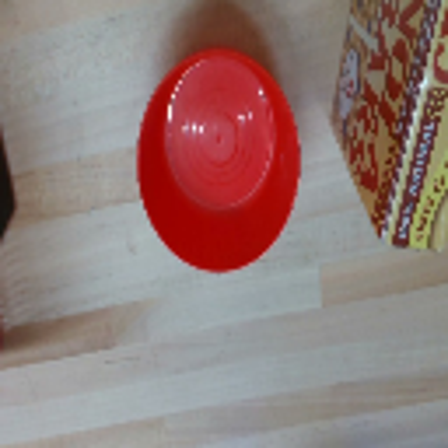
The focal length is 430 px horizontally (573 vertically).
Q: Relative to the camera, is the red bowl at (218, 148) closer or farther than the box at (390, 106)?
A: farther
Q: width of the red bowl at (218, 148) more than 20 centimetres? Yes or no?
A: no
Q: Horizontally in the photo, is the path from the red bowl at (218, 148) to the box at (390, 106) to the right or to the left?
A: right
